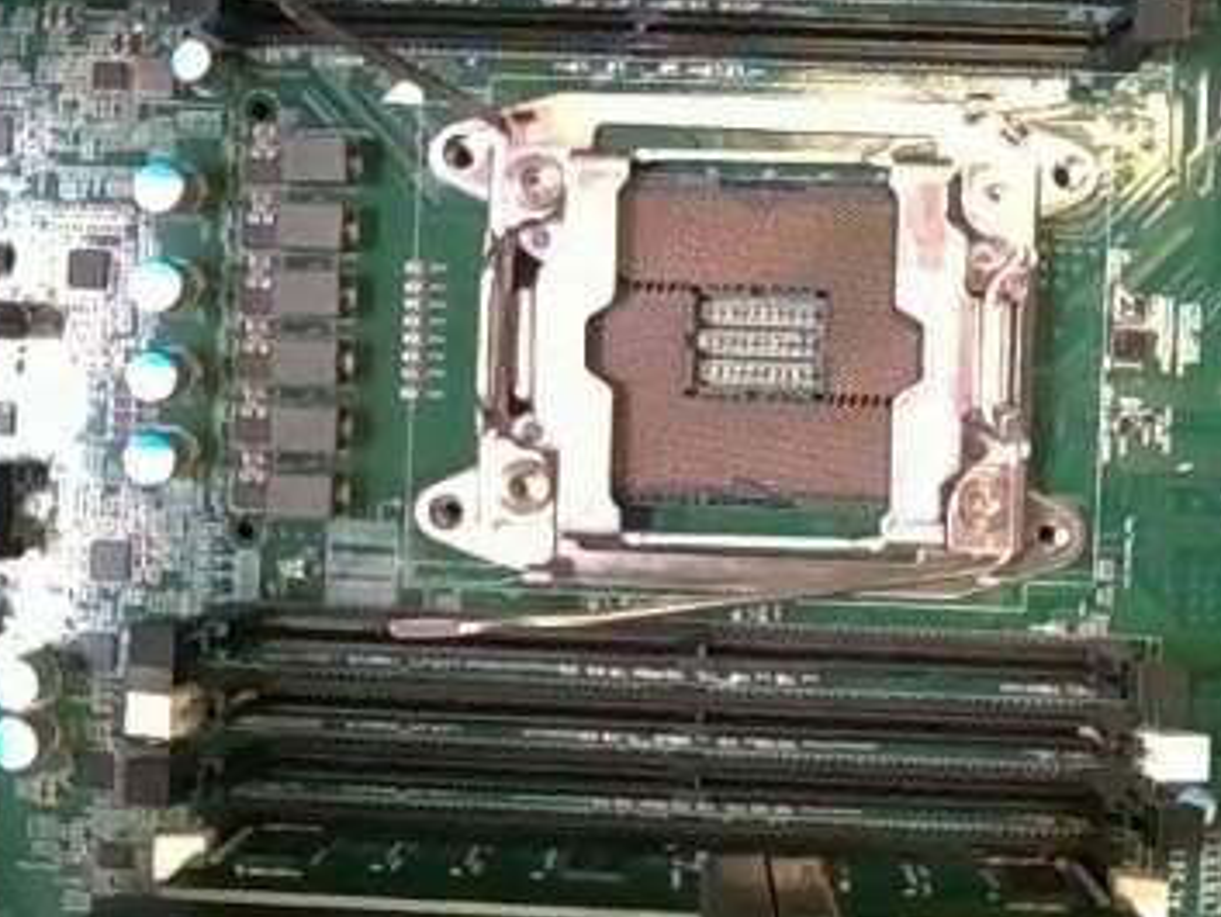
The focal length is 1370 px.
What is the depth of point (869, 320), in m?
0.210
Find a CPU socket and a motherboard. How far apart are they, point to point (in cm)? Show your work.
CPU socket: at (755, 313), depth ≈ 21.2 cm
Motherboard: at (939, 330), depth ≈ 20.8 cm
Offset in the image plane ≈ 2.8 cm
Depth offset = 21.2 - 20.8 = 0.4 cm
Straight-line distance = √(offset in the image plane² + depth offset²) = √(2.8² + 0.4²) = 2.8 cm
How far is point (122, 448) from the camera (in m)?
0.216
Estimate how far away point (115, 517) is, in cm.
21.7
